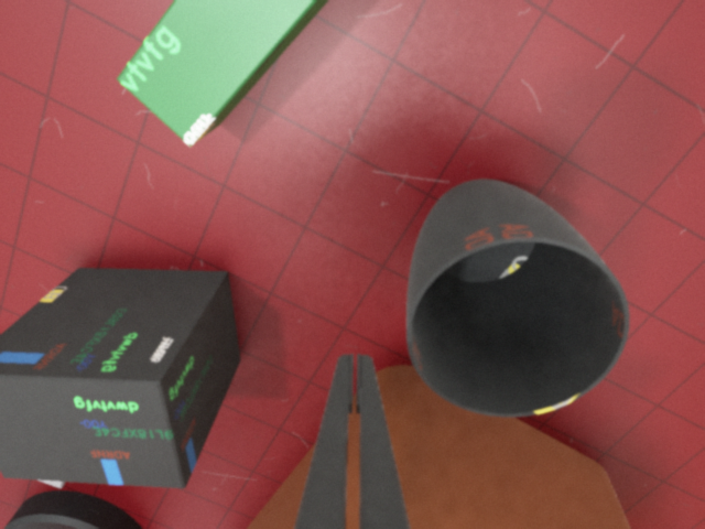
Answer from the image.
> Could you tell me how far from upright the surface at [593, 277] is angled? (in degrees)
Roughly 3 deg
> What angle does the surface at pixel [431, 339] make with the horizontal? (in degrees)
Roughly 87 deg
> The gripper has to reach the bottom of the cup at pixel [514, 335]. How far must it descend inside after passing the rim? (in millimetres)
Roughly 72 mm
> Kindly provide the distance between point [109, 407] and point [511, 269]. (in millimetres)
Roughly 165 mm
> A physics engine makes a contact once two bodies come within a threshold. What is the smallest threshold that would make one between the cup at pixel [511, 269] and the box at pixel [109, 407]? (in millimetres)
Roughly 83 mm
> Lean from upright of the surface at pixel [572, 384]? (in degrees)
Roughly 0 deg
